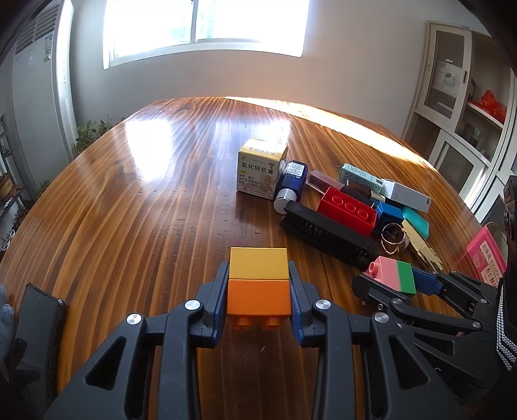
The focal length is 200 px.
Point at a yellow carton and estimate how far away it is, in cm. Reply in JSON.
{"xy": [261, 159], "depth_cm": 19.2}
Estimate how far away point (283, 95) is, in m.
1.067
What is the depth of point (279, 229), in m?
0.191
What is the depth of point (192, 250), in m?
0.164
